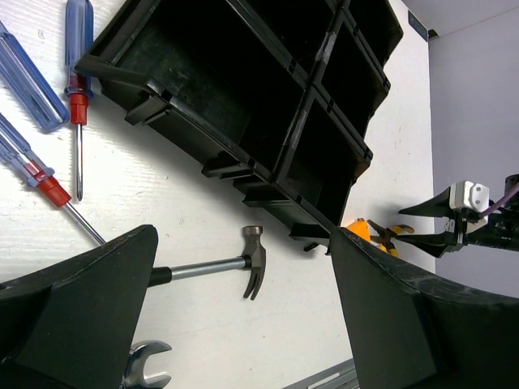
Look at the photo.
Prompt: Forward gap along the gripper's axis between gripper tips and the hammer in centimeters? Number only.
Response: 8.9

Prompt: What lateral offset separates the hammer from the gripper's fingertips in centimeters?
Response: right 0.5

